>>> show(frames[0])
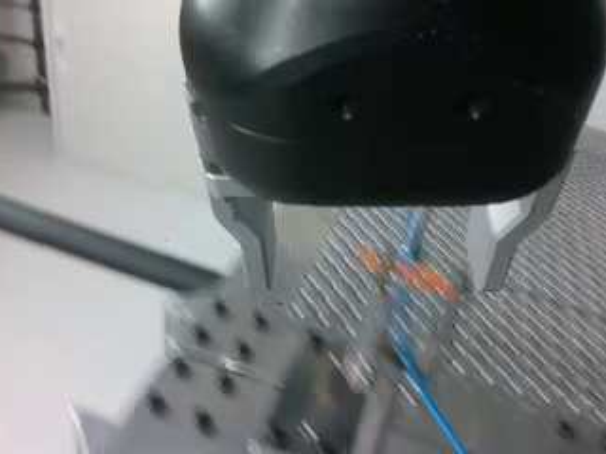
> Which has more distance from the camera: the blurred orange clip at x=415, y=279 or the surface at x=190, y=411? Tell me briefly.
The blurred orange clip at x=415, y=279 sits farther back.
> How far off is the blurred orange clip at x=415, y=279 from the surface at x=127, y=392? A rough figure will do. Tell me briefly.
roughly 953 mm
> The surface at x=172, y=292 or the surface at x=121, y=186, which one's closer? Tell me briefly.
It's the surface at x=172, y=292.
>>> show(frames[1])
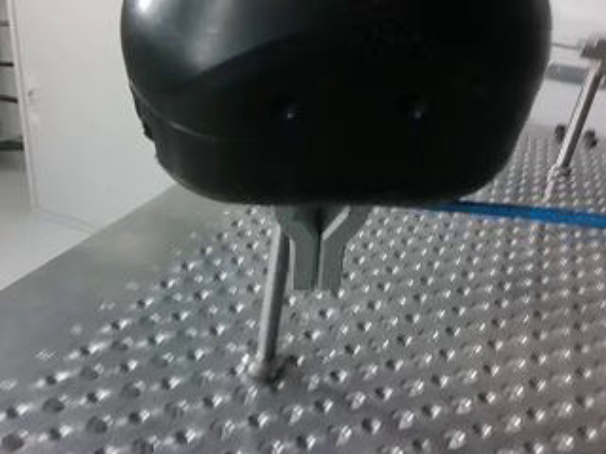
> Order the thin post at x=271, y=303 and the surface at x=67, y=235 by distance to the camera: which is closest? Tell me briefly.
The thin post at x=271, y=303 is closer to the camera.
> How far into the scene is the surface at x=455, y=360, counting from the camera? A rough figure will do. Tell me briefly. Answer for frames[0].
Approximately 410 mm.
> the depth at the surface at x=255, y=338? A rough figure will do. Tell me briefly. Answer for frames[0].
398 mm, roughly.
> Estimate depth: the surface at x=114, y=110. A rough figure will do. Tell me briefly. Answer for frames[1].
I'd estimate 1470 mm.
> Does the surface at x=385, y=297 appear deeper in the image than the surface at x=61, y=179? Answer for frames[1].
no
